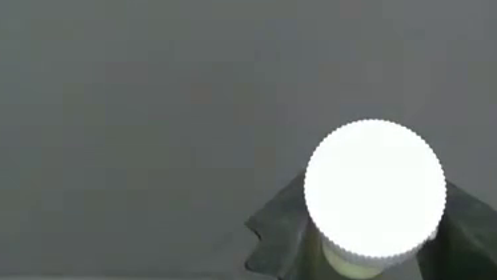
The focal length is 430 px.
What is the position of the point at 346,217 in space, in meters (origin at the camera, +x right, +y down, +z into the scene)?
(0.018, 0.014, 0.076)

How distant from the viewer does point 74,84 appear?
170 millimetres

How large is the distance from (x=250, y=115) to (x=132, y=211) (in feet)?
0.170

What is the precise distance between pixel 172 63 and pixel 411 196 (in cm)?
12.0

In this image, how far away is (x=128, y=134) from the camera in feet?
0.532

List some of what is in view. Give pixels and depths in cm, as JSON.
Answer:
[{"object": "pale yellow bottle", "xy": [372, 193], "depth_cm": 7.7}]

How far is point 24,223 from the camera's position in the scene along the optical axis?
0.499 ft

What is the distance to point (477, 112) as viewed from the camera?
0.160 m

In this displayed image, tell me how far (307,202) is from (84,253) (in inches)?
3.72

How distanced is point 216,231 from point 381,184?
3.22 inches

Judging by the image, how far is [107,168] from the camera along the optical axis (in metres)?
0.158

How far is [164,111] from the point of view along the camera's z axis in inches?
6.50

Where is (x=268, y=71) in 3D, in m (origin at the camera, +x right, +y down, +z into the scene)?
(0.008, -0.027, 0.170)

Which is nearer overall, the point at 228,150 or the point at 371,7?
the point at 228,150

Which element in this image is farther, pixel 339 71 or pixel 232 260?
pixel 339 71

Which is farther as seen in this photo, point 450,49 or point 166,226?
point 450,49

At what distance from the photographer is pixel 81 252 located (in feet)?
0.485

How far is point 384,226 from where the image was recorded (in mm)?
75
